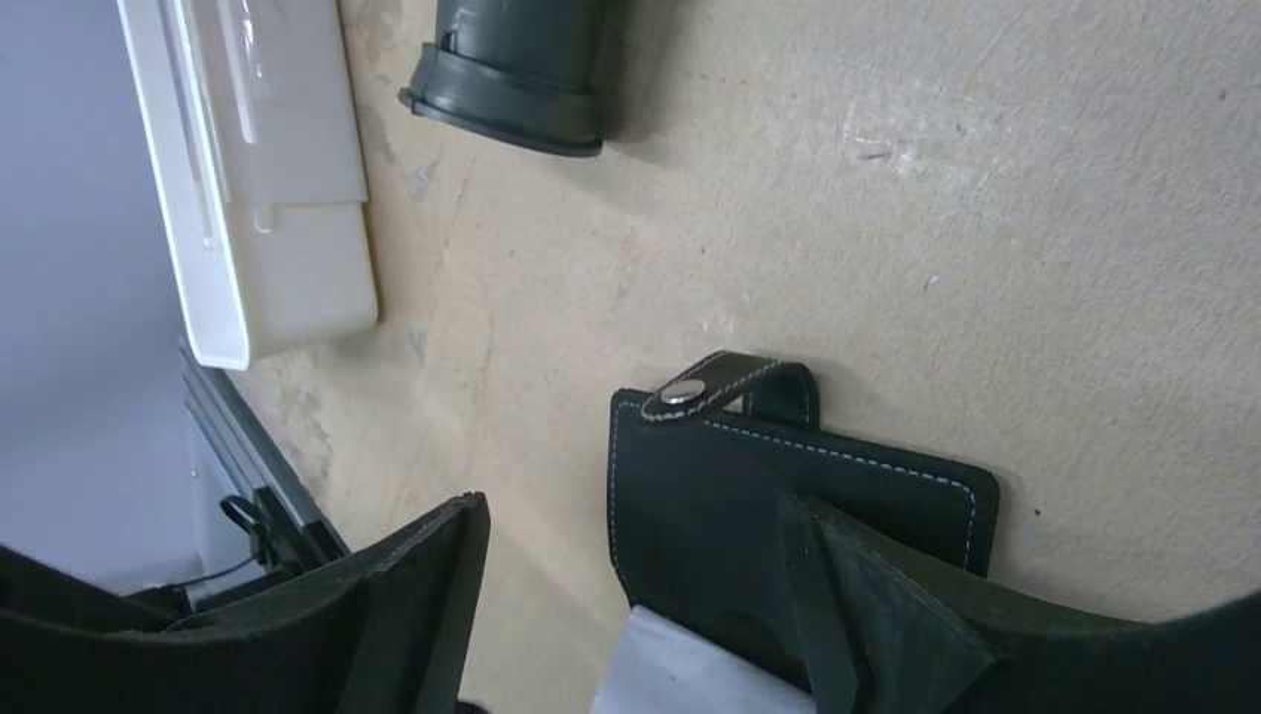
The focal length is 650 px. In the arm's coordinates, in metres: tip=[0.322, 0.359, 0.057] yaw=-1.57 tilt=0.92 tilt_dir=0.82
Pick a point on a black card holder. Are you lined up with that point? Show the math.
Black card holder: at (707, 461)
Spot straight below the gripper: (718, 445)
Error right in the image: about -0.004 m
Error up in the image: about -0.005 m
Image right, in the arm's axes = (cos(yaw), sin(yaw)) = (cos(-1.57), sin(-1.57)) = (0.001, -1.000)
Image up, in the arm's axes = (-sin(yaw), cos(yaw)) = (1.000, 0.001)
Move = error right * image right + error up * image up = -0.004 * (0.001, -1.000) + (-0.005) * (1.000, 0.001) = (-0.005, 0.004) m
Goal = tip + move = (0.322, 0.359) + (-0.005, 0.004) = (0.317, 0.363) m
Distance to move = sqrt((-0.005)^2 + 0.004^2) = 0.006 m
Lined up (within 0.02 m)? 0.006 < 0.02, so yes
